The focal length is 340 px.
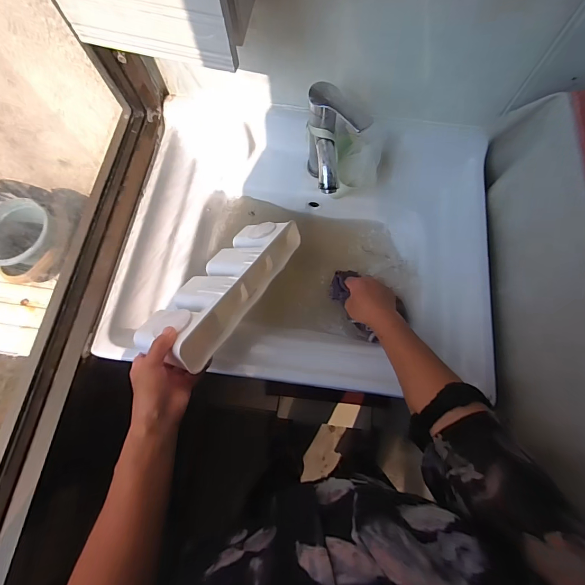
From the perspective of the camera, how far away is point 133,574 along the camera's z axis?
35.3 cm

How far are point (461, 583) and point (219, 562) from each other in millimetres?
189

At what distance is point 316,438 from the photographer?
131.7 cm

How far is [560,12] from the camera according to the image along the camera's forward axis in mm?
394

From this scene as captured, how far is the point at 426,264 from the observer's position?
607 mm

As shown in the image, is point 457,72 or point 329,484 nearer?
point 329,484

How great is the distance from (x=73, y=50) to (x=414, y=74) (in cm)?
59.1

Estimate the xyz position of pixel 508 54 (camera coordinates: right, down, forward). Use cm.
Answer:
(31.8, -35.3, 46.1)

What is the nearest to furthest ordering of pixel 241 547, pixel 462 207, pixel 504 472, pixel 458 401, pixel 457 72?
pixel 504 472 → pixel 241 547 → pixel 458 401 → pixel 457 72 → pixel 462 207

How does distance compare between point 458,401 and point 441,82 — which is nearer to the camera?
point 458,401

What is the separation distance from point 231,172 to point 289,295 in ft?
0.890

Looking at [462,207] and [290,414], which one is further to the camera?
[290,414]

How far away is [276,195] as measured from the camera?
681 mm

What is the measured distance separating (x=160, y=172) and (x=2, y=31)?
34.0 centimetres

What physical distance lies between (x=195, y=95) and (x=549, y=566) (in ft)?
2.450

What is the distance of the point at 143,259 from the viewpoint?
0.594 m

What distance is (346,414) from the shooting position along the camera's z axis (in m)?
1.318

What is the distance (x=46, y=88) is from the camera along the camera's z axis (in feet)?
2.275

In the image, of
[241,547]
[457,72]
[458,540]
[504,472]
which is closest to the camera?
[458,540]

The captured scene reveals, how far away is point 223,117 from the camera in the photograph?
0.638m

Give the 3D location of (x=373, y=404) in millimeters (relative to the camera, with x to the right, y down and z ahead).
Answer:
(268, 355, 1158)

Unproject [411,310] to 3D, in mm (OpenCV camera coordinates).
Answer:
(210, 27, 602)

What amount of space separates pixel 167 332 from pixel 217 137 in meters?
0.414
